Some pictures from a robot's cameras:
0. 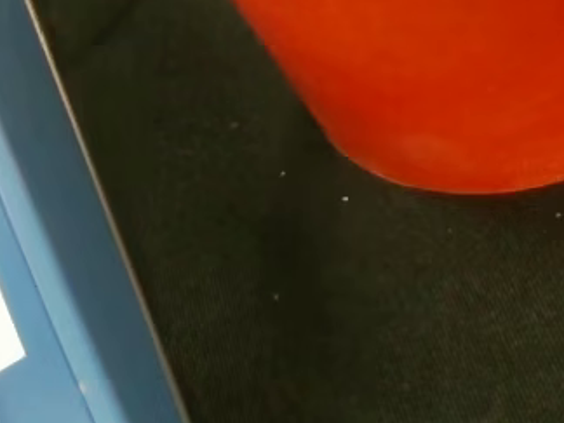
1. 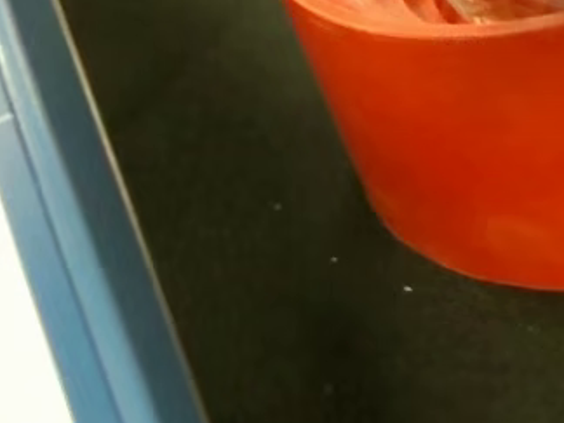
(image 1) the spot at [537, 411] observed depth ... 146 millimetres.
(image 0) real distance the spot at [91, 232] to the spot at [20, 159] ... 15 millimetres.
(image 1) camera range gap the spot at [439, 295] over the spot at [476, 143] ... 24 millimetres.
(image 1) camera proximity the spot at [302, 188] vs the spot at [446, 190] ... The spot at [446, 190].
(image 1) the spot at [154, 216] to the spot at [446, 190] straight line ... 71 millimetres.
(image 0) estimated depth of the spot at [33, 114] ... 171 millimetres.
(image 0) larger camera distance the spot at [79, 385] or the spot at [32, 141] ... The spot at [32, 141].
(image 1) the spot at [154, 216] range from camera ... 208 millimetres.
